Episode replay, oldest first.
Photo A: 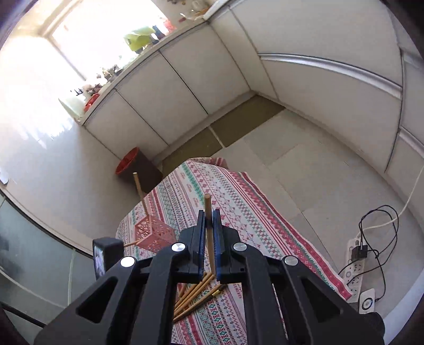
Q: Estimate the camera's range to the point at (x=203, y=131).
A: Depth: 1308mm.
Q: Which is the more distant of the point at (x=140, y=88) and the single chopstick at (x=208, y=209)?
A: It would be the point at (x=140, y=88).
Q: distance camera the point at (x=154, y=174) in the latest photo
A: The camera is 1175mm from the point at (x=154, y=174) in the latest photo.
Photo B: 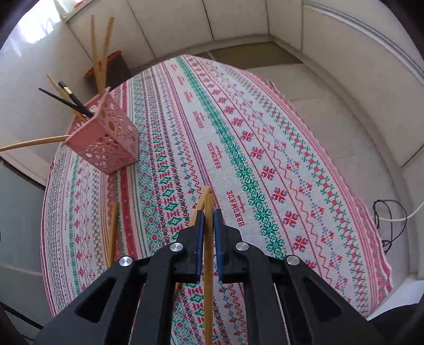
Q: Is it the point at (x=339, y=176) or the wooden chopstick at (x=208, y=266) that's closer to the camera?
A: The wooden chopstick at (x=208, y=266) is closer.
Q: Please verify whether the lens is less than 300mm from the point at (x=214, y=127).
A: Yes
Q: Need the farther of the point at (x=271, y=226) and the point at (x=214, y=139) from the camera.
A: The point at (x=214, y=139), by depth.
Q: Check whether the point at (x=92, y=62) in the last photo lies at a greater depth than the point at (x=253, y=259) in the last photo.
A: Yes
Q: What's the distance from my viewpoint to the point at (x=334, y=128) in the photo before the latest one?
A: Around 528mm.
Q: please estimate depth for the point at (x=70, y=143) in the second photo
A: That's 152mm.
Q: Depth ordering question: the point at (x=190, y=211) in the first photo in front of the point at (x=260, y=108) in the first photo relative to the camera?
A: Yes
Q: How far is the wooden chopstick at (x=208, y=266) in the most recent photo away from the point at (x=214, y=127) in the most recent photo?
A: Approximately 176mm.
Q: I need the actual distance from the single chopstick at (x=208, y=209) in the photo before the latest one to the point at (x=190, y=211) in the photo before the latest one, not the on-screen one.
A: My estimate is 376mm.
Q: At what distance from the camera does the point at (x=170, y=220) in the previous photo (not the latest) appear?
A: Its depth is about 506mm.
